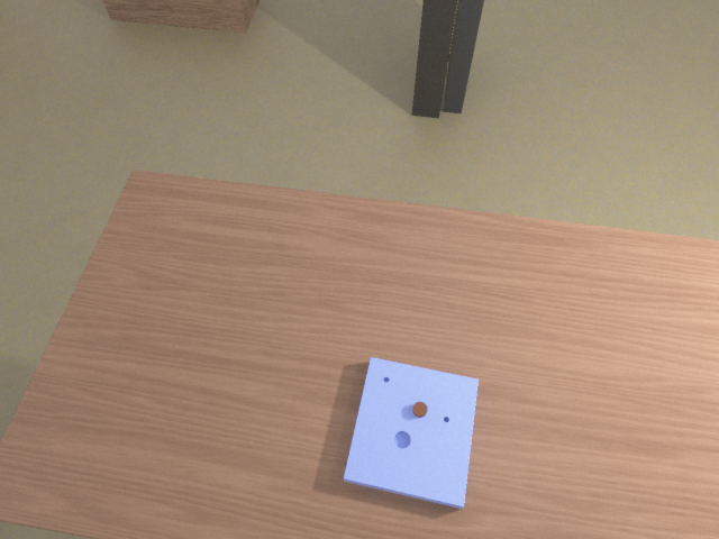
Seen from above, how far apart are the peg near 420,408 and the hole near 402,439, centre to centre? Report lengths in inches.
Roughly 2.0 inches
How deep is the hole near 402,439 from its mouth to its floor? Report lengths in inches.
Roughly 0.3 inches
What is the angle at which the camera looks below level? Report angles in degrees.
Roughly 59°
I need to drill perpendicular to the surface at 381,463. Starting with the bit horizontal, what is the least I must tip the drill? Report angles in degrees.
Roughly 90°
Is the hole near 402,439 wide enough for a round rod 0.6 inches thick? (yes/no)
Yes
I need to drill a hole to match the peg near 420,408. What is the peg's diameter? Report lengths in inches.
Roughly 0.8 inches
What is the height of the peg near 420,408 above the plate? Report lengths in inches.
Roughly 0.3 inches
